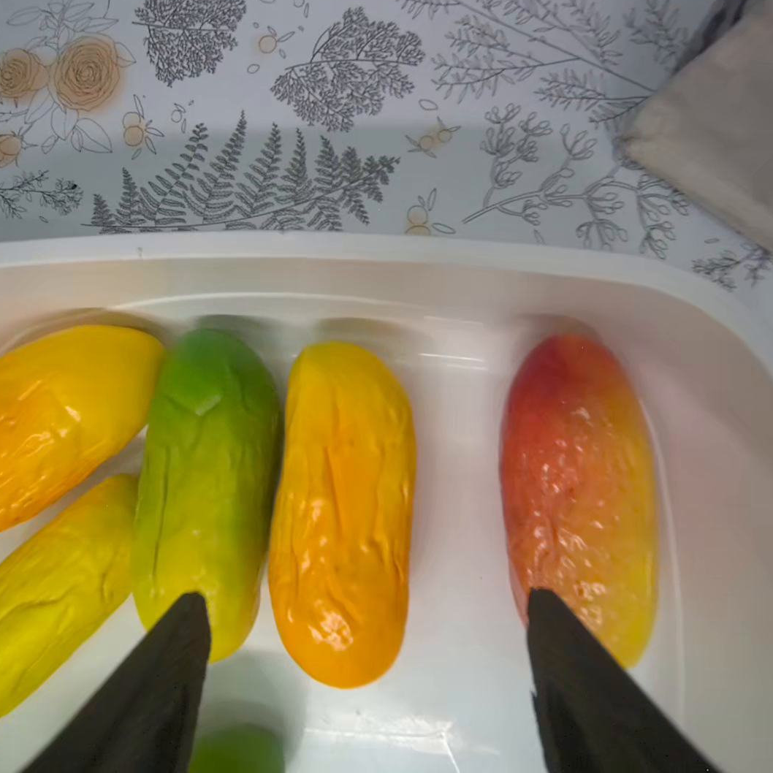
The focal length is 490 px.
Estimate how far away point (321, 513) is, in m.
0.167
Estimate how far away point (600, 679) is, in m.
0.071
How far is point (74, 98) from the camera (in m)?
0.259
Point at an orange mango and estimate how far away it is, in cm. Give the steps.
Pixel: (341, 524)
Endpoints: (274, 511), (411, 519)
Apparent span = sqrt((411 - 274)**2 + (519 - 511)**2) = 137 px
True span ~ 4.9 cm
Distance from the camera = focal length * true span / apparent span = 490 * 4.9 / 137 = 17.5 cm
